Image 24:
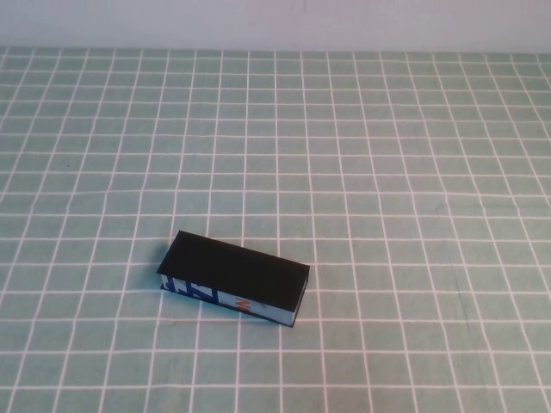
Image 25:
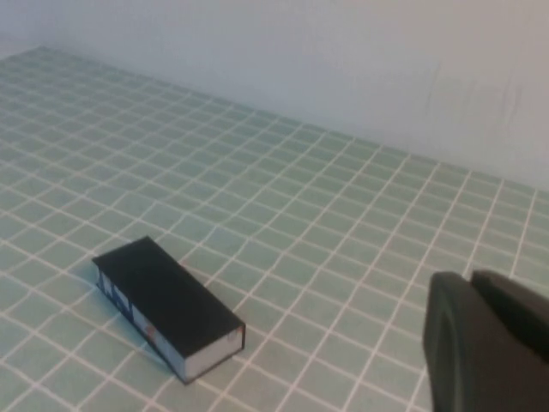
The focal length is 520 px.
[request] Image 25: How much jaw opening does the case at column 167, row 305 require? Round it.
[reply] Just about 3 inches.
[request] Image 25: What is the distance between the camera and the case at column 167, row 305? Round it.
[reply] The case at column 167, row 305 sits about 20 inches away.
